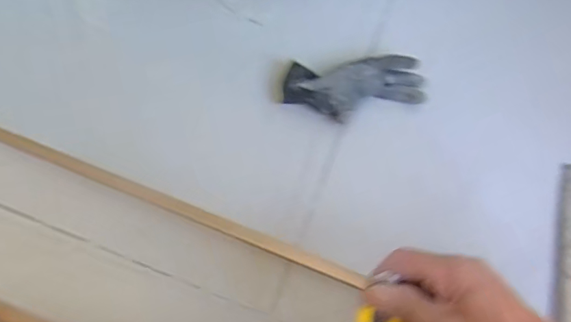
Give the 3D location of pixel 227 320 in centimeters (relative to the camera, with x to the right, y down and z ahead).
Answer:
(-7.2, 19.9, 59.8)

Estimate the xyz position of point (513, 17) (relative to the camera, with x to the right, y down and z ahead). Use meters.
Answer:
(0.336, -0.211, 0.708)

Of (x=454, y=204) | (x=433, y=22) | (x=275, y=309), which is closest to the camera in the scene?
(x=275, y=309)

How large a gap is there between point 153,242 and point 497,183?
465 millimetres

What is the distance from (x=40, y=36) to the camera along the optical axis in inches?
31.33

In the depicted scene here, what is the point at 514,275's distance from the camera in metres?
0.620

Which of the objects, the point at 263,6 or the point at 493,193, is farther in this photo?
the point at 263,6

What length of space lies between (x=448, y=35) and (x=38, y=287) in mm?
679

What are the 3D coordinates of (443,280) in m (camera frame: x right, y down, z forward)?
(0.103, 0.078, 0.315)

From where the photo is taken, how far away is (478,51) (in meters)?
0.695

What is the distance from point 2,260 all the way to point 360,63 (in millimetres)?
551

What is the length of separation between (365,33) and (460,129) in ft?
0.740

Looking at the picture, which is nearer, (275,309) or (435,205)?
(275,309)

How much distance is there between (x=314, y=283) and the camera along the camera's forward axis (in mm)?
628

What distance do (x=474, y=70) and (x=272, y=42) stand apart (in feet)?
1.006

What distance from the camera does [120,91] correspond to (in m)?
0.805

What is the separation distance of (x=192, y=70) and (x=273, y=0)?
0.175m

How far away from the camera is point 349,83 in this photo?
662mm

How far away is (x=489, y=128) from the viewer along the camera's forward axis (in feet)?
2.165

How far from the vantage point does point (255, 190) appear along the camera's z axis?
0.724 meters

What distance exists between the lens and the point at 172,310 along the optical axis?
0.616 meters

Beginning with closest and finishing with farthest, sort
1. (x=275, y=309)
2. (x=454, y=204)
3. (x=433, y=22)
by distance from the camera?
(x=275, y=309) → (x=454, y=204) → (x=433, y=22)

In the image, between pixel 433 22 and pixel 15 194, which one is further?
pixel 433 22
